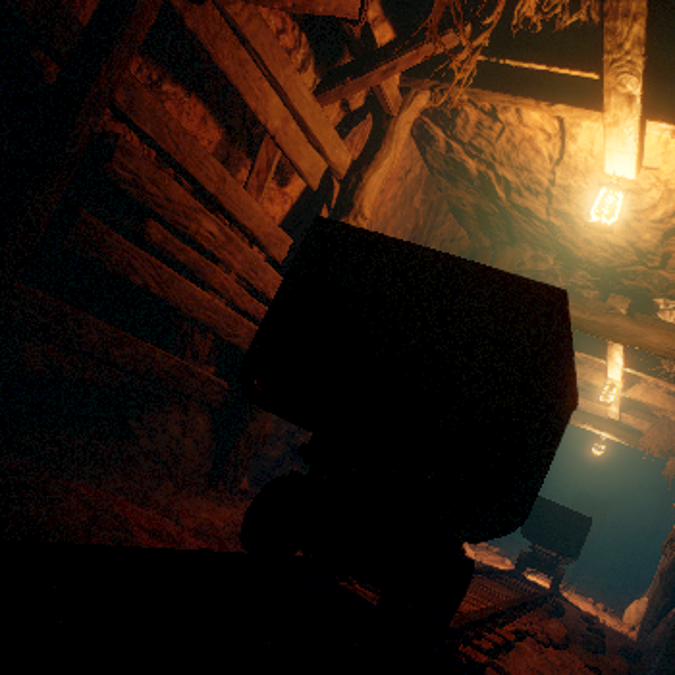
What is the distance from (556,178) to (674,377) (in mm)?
5004

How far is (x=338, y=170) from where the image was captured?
5.70m

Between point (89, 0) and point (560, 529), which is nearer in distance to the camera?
point (89, 0)

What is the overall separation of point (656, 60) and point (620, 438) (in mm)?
10842

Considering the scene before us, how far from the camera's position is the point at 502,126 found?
20.7ft

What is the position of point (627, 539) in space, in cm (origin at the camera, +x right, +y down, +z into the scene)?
(1007, 699, 1980)

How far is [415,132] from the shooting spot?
729 centimetres

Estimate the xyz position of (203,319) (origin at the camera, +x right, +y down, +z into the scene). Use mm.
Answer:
(-991, -117, 4888)

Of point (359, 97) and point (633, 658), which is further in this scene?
point (633, 658)

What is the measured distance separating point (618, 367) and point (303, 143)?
23.3 ft

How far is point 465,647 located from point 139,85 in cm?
362

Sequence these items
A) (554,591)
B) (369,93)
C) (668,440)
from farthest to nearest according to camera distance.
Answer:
(668,440) → (554,591) → (369,93)

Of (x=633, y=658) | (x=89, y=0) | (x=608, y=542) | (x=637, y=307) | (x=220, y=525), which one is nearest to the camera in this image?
(x=89, y=0)

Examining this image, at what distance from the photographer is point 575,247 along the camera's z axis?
743 cm

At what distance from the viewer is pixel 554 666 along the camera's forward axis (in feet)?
15.2

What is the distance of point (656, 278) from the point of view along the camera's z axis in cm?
713

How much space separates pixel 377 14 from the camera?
5324 millimetres

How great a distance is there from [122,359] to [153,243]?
0.80 m

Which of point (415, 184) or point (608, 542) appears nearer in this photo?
point (415, 184)

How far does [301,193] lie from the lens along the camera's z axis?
5.80 meters

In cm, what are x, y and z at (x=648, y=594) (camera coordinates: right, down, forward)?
(654, 540, 1182)

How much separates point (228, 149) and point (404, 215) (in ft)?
11.2

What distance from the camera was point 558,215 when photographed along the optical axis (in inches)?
277
